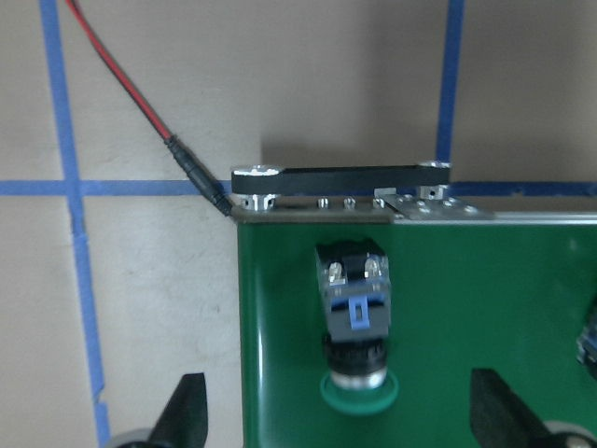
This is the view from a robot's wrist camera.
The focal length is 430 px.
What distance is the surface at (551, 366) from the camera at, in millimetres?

245 mm

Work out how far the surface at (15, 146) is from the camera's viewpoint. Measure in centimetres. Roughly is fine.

27 cm

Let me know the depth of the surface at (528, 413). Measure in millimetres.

114 mm

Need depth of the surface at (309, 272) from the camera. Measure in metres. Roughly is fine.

0.22 m

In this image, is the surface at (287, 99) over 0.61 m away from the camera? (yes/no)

no

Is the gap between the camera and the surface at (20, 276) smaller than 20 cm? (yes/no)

no

